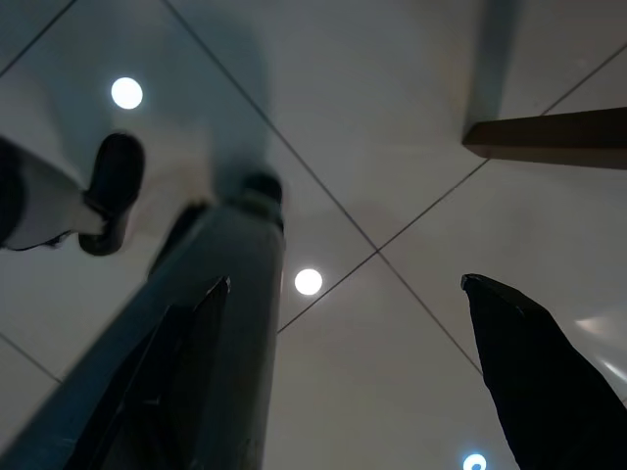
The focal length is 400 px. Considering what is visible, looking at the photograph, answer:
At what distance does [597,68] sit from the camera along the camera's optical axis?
64.1cm

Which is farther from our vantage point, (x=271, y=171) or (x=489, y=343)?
(x=271, y=171)

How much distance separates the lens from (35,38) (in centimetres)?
59.9

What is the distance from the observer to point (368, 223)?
676mm

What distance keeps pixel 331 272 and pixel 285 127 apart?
0.255 metres

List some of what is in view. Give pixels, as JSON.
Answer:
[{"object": "table leg", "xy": [548, 137]}]

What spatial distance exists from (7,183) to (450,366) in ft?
2.357

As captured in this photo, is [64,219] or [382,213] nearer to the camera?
[64,219]

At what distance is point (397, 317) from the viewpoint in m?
0.717

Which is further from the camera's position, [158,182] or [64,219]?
[158,182]

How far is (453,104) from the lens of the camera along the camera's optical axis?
0.649m

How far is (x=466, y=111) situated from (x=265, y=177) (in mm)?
345

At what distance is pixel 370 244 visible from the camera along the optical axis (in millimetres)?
685

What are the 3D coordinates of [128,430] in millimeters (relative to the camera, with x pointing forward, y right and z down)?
(65, -31, 33)

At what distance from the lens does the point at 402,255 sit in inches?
27.34

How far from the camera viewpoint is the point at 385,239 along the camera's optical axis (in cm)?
68.5

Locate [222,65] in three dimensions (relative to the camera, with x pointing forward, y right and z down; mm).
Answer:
(607, -141, -253)

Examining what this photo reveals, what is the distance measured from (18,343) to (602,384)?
85.4 cm
